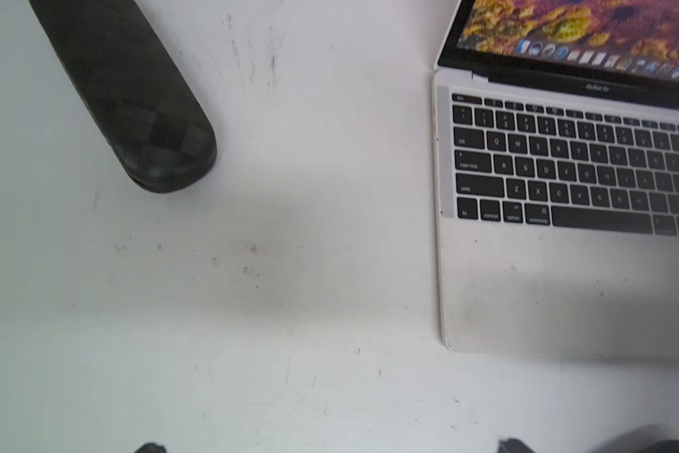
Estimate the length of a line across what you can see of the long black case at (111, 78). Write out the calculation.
Actual size ≈ 6.1 cm
Opposite edges: (80, 97), (164, 46)
Size in pixels = √((164 - 80)² + (97 - 46)²) = 98 px
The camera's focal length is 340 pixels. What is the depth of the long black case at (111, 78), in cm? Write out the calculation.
Distance = focal length · actual size / size in pixels = 340 · 6.1 / 98 = 21.2 cm
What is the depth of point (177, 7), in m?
0.264
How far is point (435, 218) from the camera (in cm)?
26.1
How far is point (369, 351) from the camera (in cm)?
23.5
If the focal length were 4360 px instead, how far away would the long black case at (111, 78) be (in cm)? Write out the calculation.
Distance = focal length · actual size / size in pixels = 4360 · 6.1 / 98 = 271.4 cm
